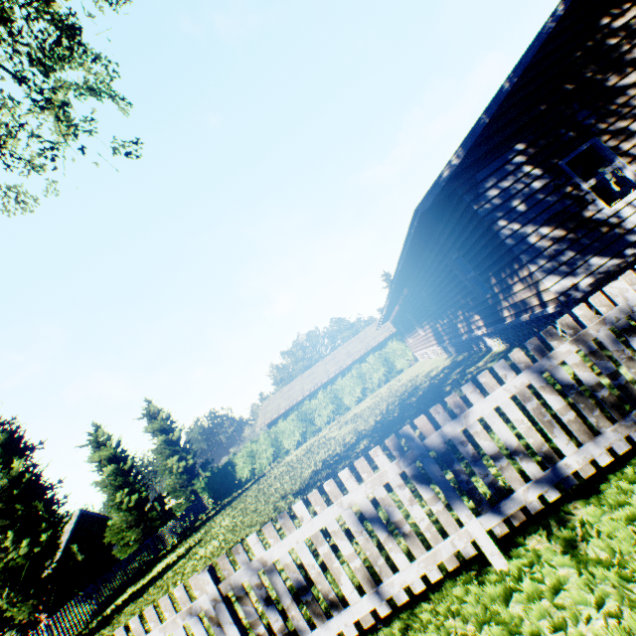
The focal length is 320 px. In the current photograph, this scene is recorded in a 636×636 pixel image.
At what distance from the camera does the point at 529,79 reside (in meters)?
7.68

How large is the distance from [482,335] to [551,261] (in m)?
5.12

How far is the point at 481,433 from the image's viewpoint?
3.07m

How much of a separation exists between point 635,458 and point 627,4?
35.9 ft

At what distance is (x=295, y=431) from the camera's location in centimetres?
2802

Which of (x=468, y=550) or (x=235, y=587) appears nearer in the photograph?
(x=468, y=550)

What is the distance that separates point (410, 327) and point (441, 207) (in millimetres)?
13868

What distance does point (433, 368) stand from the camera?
56.6ft

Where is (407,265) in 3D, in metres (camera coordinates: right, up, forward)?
(3.36, 1.95, 11.89)

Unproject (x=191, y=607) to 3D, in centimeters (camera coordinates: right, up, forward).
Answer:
(-126, -288, 317)

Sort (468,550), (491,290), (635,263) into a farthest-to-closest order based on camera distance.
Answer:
(491,290) > (635,263) > (468,550)

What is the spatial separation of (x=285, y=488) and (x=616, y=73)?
52.9 feet

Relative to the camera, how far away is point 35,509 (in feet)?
54.4

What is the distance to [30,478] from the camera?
59.0ft

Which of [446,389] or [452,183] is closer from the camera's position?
[452,183]

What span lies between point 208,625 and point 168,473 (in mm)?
28253

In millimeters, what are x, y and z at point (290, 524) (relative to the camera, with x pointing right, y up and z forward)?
(-274, -2071, 3193)

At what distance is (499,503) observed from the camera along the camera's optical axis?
2.95 m

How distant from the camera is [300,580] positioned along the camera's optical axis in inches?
122

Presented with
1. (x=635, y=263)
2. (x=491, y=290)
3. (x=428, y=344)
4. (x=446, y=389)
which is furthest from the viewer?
(x=428, y=344)

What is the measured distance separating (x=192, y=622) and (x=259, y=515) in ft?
30.7

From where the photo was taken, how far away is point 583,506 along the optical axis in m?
2.92

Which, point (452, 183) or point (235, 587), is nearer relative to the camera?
point (235, 587)
